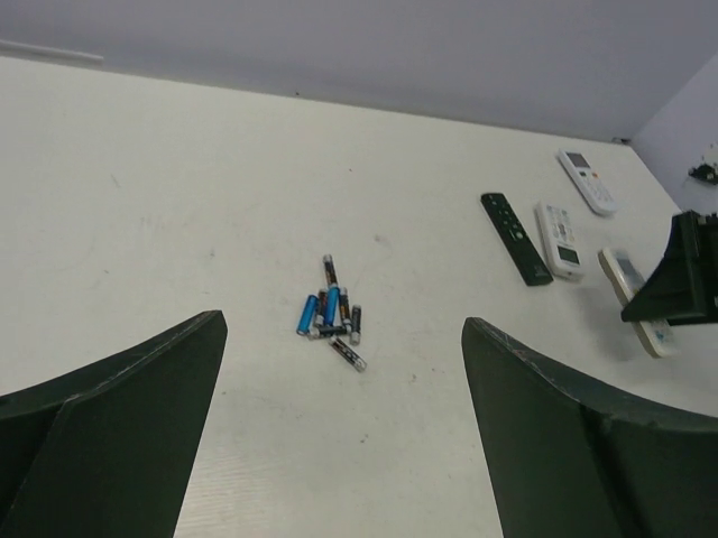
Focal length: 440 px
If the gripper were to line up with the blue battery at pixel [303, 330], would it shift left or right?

From what I can see, left.

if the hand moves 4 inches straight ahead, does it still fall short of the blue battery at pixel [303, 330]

yes

